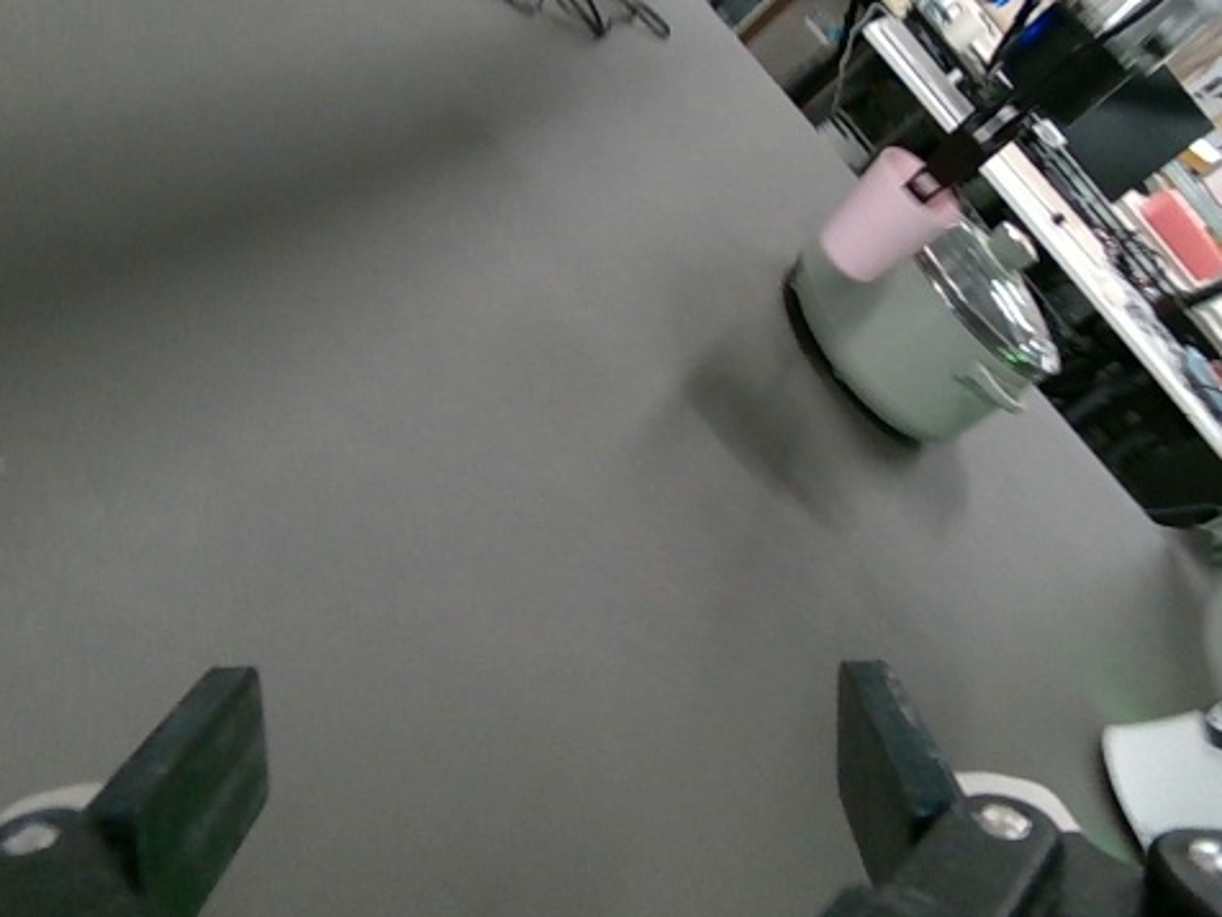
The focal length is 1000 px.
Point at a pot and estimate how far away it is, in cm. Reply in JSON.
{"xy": [943, 342], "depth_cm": 86.2}
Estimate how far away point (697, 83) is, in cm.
115.8
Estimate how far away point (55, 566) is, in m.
0.359
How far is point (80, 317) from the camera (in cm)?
42.6
